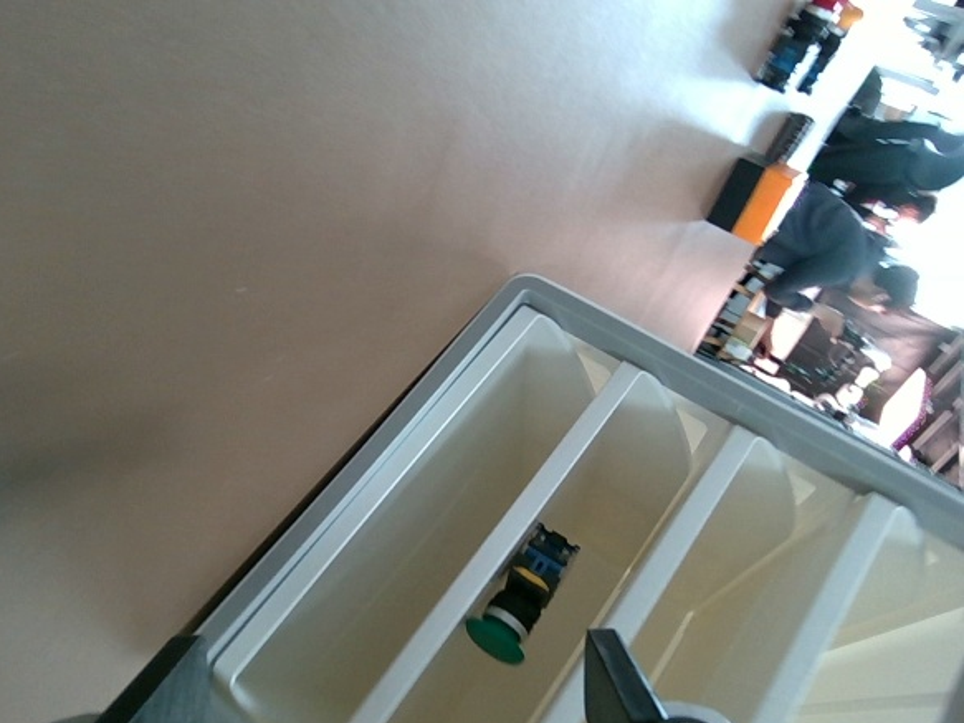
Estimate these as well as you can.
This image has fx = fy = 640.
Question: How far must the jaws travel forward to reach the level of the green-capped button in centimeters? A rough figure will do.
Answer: About 19cm

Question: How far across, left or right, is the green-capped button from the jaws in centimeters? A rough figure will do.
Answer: Right by 6cm

